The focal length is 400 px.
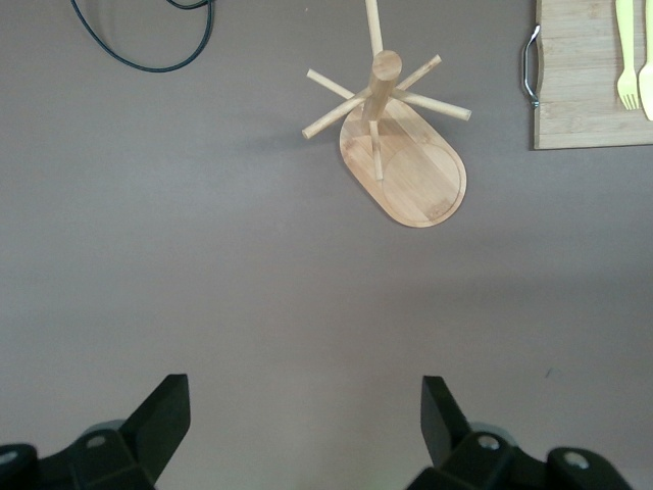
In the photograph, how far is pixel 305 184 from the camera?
2.040 feet

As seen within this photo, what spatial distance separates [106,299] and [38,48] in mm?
407

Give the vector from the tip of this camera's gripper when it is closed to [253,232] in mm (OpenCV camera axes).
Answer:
(-112, -89, 470)

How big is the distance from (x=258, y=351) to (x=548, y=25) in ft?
2.18

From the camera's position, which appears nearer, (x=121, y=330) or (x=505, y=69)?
(x=505, y=69)

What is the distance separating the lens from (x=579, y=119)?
57.8 centimetres

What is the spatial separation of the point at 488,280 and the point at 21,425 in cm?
83.8

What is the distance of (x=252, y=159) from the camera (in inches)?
24.43

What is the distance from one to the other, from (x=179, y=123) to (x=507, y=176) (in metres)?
0.52

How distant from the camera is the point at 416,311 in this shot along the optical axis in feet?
2.10

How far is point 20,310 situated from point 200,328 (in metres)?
0.31

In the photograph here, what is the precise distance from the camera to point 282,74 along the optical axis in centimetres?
60.3

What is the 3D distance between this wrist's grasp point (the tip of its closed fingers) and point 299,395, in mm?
535

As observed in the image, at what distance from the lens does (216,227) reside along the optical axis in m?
0.64

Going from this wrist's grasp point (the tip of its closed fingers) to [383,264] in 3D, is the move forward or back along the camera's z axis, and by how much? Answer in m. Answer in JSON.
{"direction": "forward", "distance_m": 0.468}

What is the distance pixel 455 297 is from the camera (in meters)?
0.63

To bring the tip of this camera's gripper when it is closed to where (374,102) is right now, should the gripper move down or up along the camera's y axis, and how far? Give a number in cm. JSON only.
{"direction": "up", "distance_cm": 21.2}

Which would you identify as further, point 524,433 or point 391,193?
point 524,433

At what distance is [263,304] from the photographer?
2.127 feet

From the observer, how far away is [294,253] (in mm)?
636

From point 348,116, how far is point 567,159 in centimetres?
34.2

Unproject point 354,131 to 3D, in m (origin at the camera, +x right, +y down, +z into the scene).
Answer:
(0.038, -0.179, 0.600)

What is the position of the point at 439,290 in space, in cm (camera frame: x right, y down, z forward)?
(17.5, 6.6, 63.4)

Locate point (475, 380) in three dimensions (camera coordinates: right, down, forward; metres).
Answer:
(0.241, 0.216, 0.650)

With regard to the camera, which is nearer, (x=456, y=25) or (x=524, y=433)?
(x=456, y=25)
